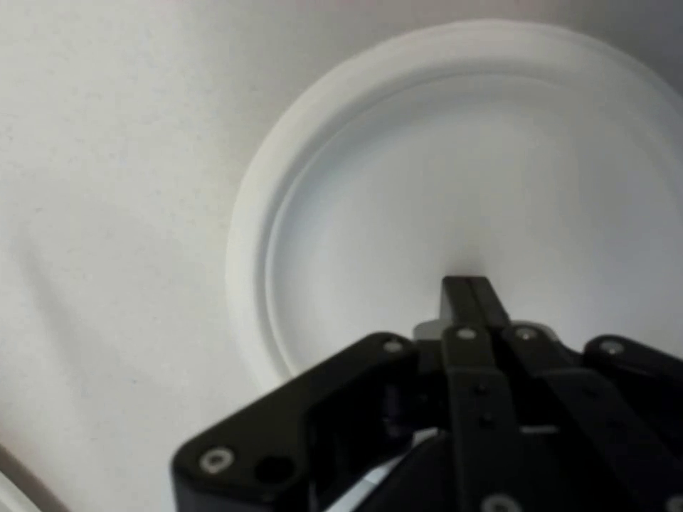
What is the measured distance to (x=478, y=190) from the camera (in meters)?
0.159

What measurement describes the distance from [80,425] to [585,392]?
0.599 feet

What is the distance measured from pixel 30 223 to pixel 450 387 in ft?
0.492

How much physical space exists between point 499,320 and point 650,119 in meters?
0.073

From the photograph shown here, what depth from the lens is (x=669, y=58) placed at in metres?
0.141

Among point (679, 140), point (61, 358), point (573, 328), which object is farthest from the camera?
point (61, 358)

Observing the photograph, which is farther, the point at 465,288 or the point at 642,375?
the point at 465,288

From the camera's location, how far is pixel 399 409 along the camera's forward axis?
121mm

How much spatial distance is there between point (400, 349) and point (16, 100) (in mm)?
139

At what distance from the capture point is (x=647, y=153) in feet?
0.485

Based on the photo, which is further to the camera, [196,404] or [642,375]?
[196,404]

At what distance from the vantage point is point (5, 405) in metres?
0.202

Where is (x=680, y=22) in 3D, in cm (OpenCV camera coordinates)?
(9.2, -6.4, 13.8)

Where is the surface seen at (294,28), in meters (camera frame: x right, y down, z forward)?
(-0.013, -0.063, 0.147)

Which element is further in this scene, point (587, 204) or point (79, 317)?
point (79, 317)

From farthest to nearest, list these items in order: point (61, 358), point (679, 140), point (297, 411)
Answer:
point (61, 358), point (679, 140), point (297, 411)

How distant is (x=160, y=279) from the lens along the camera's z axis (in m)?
0.178

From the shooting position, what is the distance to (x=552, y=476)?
8.2 cm

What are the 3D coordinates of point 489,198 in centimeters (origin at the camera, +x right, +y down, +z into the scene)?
(4.6, -1.8, 15.9)

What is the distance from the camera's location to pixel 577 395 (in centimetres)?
9.4

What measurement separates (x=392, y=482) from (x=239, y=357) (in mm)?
110

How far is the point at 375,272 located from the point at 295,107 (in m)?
0.057

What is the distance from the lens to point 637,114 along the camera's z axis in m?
0.143
